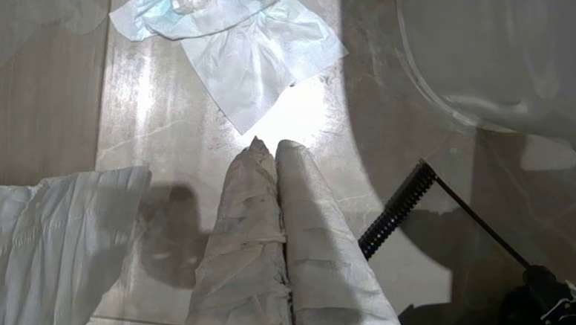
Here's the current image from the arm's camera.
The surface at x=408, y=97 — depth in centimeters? 61.8 centimetres.
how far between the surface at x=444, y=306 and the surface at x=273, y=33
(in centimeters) Around 40.6 centimetres, point to point.
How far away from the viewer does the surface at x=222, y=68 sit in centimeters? Looks like 58.2 centimetres.
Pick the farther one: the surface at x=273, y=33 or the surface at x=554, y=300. Looks like the surface at x=273, y=33.
